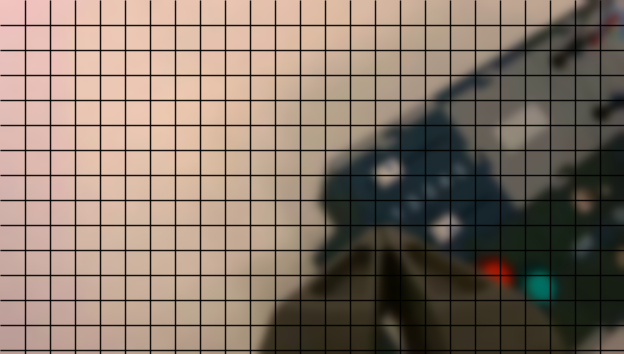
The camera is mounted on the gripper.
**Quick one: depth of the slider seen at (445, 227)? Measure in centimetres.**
30.1 centimeters

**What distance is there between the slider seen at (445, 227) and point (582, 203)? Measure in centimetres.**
11.8 centimeters

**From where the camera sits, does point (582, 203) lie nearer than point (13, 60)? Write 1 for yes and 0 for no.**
1

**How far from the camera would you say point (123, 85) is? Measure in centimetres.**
42.2 centimeters

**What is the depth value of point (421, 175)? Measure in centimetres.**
32.3 centimeters

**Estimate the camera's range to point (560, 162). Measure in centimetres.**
33.3 centimeters

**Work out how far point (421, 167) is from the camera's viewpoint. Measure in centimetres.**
32.5 centimeters

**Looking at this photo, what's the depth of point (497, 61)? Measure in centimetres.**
35.3 centimeters

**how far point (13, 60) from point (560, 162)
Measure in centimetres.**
48.1 centimeters

